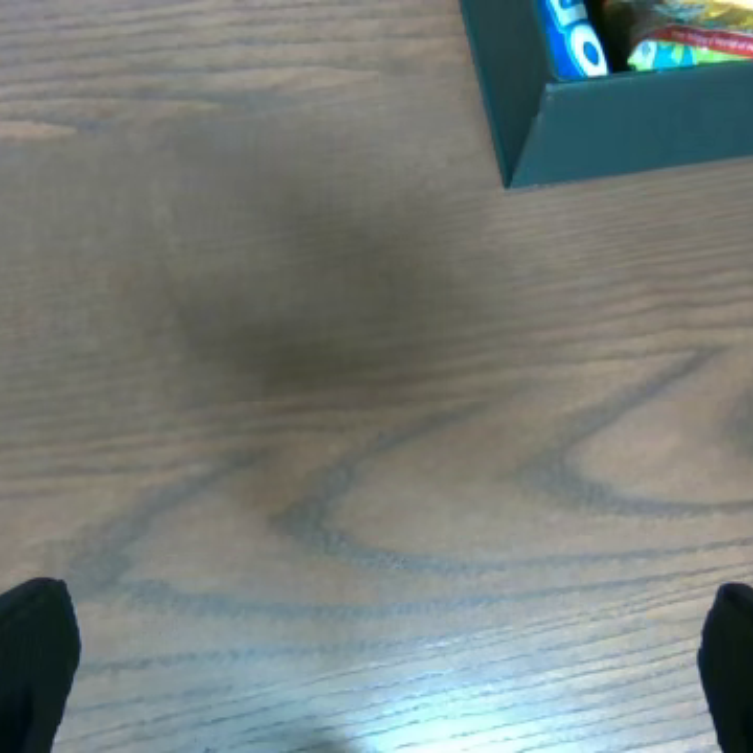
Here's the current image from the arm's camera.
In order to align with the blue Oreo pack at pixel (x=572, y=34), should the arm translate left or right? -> Right
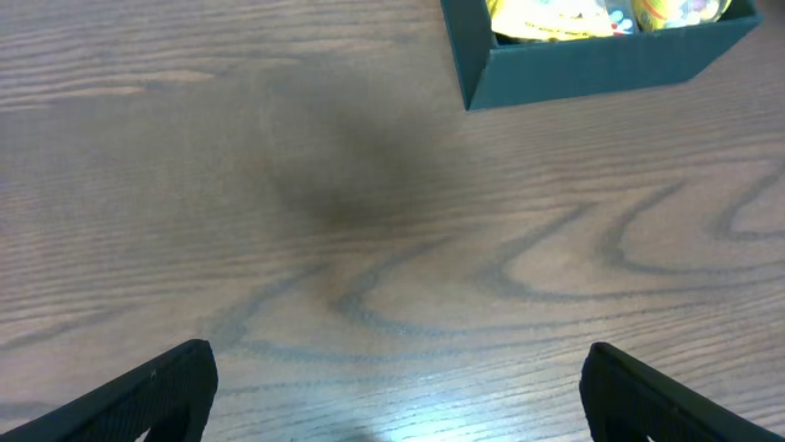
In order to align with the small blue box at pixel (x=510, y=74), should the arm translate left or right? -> Right
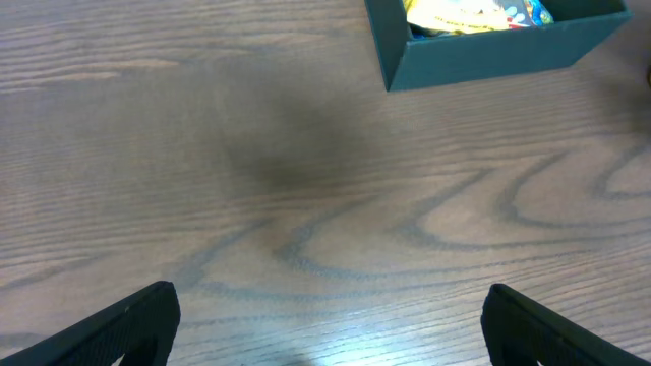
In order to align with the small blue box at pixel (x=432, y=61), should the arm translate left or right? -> Right
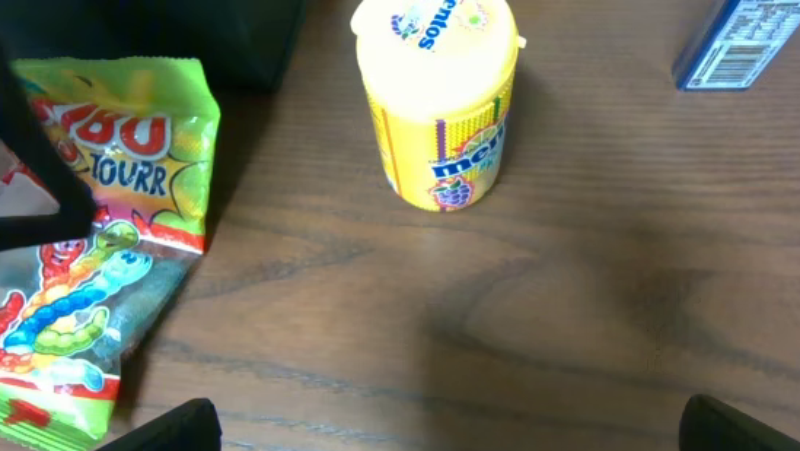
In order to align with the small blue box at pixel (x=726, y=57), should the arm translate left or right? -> Right
